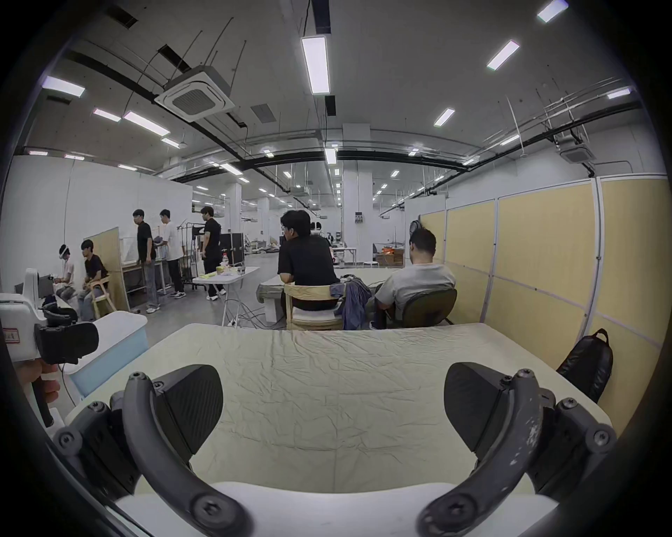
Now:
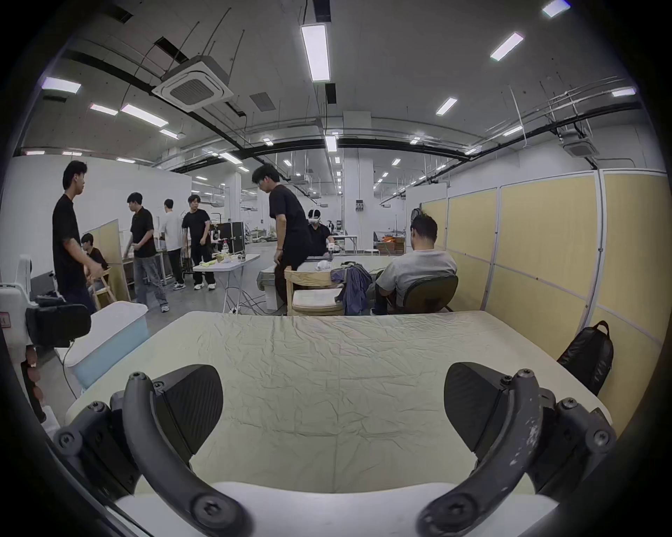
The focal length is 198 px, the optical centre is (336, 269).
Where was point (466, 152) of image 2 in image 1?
[464, 163]
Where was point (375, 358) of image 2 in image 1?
[373, 373]
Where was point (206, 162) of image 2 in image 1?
[207, 172]
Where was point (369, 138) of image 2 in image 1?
[368, 150]
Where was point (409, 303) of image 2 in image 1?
[408, 317]
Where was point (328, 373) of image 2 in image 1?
[327, 388]
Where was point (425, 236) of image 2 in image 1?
[424, 250]
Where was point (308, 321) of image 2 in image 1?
[307, 335]
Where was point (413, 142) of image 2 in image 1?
[411, 153]
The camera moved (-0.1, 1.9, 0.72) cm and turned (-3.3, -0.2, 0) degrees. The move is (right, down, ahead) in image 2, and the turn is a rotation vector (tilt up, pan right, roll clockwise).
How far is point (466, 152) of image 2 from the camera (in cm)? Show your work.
Match in image 1: (464, 163)
Lens distortion: too large to triangulate
Depth by eye ≈ 539.7 cm
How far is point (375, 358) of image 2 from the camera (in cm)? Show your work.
Match in image 1: (373, 373)
Lens distortion: too large to triangulate
Depth by eye ≈ 72.5 cm
